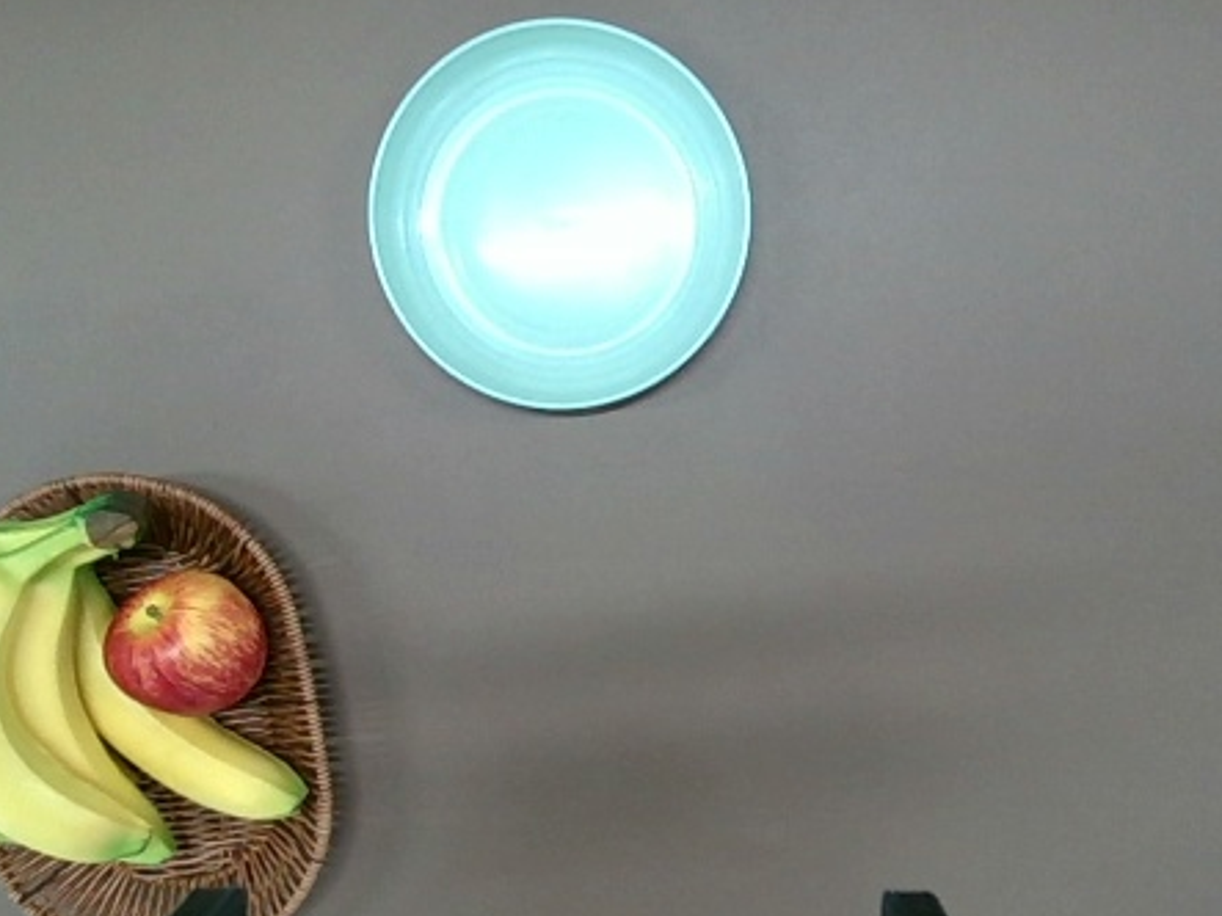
1. To reach the basket near 307,710, which way would the plate near 561,213 need to slide across the image, right or left?
1: left
2: right
1
2. Can you tell me if the plate near 561,213 is too wide for a gripper that opens to 40 cm?
1: Yes
2: No
2
3. To be placed on the plate near 561,213, does the basket near 307,710 have to go down or up in the frame?
1: up
2: down
1
